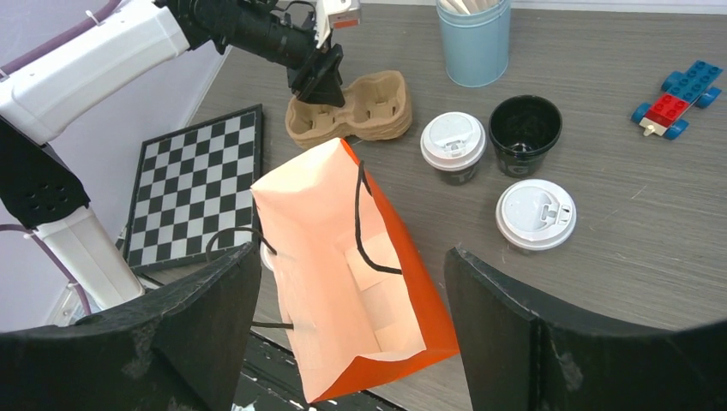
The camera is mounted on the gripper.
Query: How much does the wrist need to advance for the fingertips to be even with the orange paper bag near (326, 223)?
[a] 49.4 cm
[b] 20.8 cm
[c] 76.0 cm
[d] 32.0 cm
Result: [b] 20.8 cm
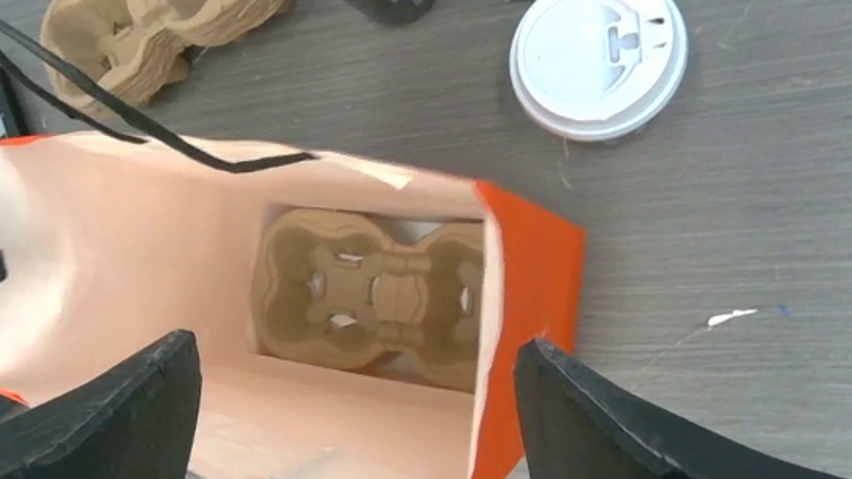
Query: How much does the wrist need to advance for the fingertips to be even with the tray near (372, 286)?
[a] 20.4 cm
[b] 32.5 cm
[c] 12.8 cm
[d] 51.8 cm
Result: [a] 20.4 cm
